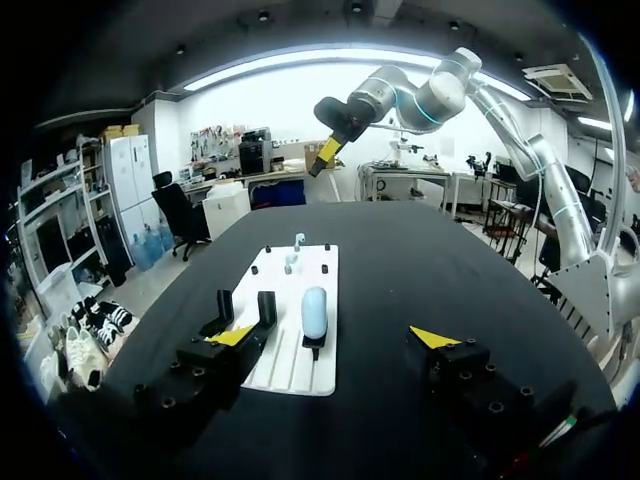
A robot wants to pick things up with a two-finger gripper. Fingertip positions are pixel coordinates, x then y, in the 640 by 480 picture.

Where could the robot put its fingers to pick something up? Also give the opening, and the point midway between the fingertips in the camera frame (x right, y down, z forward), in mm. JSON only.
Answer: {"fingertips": [[293, 324], [338, 325]], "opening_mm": 46, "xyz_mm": [-19, 73, 201]}

